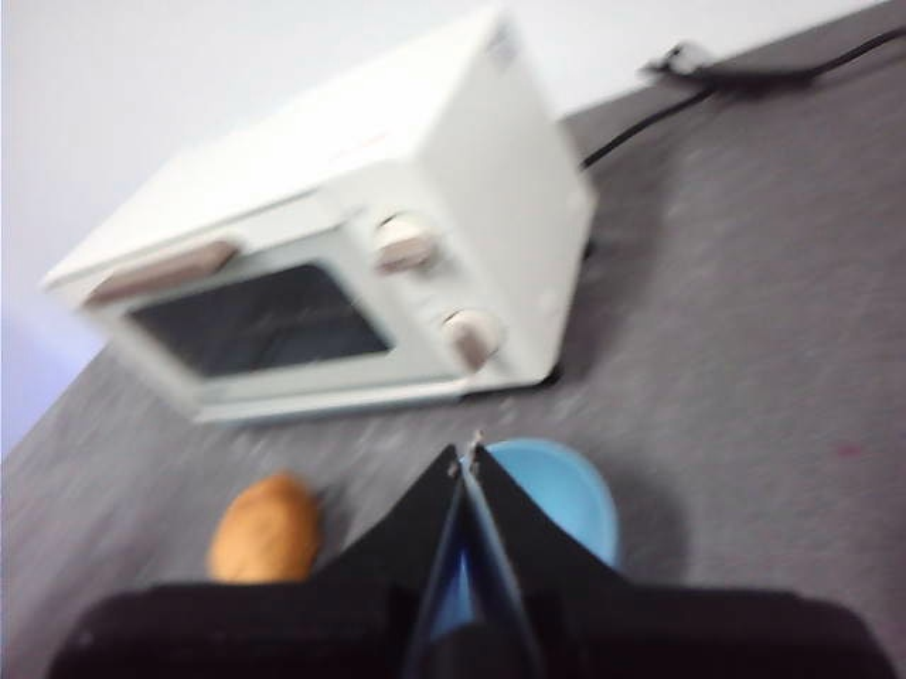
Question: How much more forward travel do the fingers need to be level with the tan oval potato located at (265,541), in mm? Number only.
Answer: 216

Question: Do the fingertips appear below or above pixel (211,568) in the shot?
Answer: above

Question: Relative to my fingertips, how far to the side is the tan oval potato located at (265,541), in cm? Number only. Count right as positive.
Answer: -12.5

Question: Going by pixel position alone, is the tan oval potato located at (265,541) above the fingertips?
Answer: no

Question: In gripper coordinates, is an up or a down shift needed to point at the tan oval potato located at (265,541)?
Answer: down

